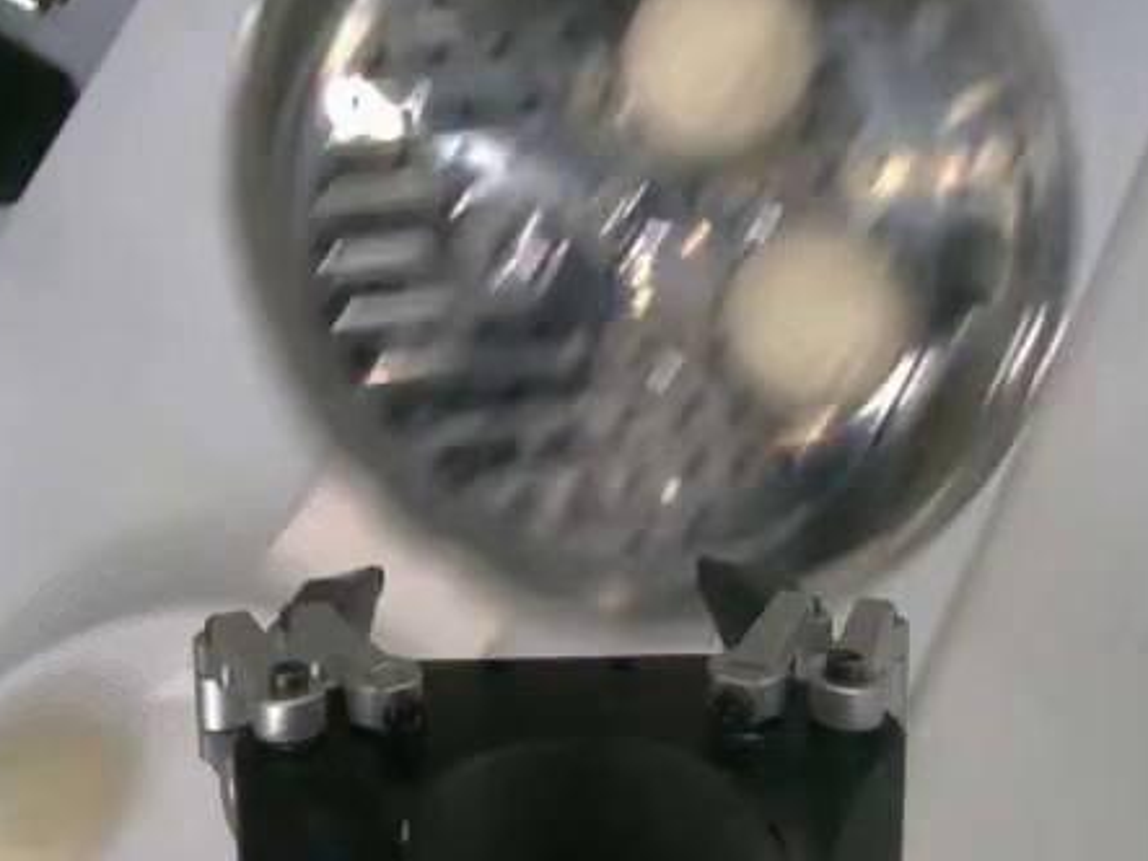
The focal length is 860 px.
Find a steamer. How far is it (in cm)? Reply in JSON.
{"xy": [465, 296], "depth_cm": 34.2}
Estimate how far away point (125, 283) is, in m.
0.46
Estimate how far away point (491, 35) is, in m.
0.35
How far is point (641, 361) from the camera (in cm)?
35.2
